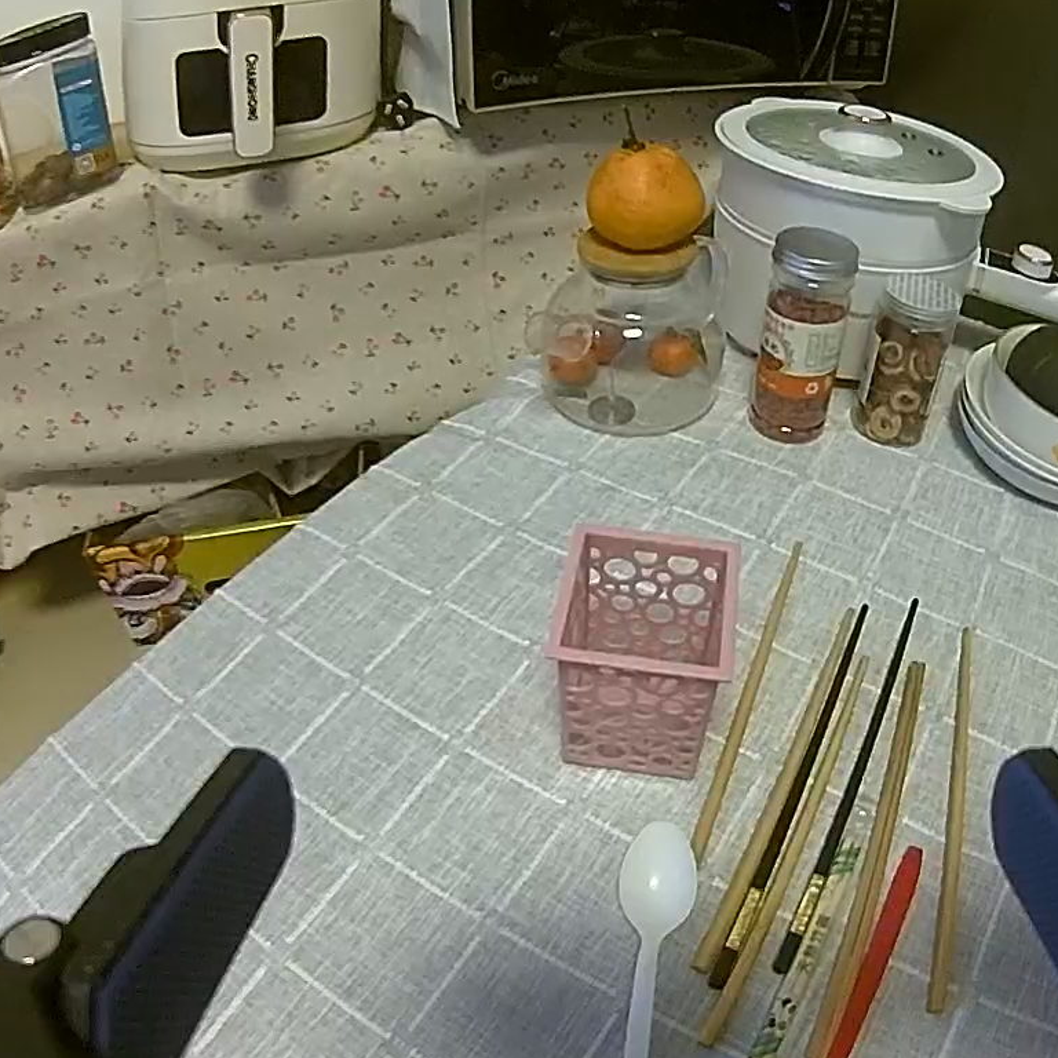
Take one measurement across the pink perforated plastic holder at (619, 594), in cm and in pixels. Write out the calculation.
True span ≈ 11.6 cm
Edge pixels: (626, 769), (656, 535)
Span in the image = √((656 - 626)² + (769 - 535)²) = 236 px
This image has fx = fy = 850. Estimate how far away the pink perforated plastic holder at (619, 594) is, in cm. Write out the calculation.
Depth = focal length × true span / span in the image = 850 × 11.6 / 236 = 41.8 cm
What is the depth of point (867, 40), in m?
0.734
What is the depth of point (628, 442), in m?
0.602
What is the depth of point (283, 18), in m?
0.542
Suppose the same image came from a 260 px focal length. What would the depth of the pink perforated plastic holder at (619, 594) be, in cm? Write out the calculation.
Depth = focal length × true span / span in the image = 260 × 11.6 / 236 = 12.8 cm
